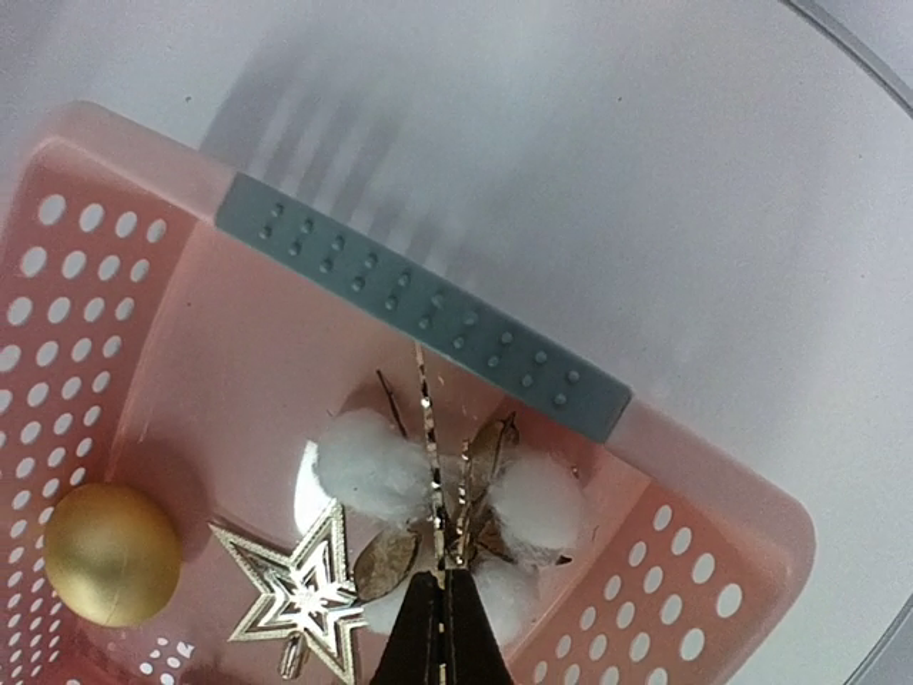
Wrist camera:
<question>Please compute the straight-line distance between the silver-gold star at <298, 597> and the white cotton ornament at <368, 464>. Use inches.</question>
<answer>Approximately 2.9 in.</answer>
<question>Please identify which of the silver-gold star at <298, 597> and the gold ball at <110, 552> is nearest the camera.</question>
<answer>Closer: the gold ball</answer>
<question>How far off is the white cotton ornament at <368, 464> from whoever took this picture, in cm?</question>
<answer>Its depth is about 15.1 cm.</answer>
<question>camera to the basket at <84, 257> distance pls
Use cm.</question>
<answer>It's roughly 11.6 cm from the lens.</answer>
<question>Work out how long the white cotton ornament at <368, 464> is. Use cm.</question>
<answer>It's 4.3 cm long.</answer>
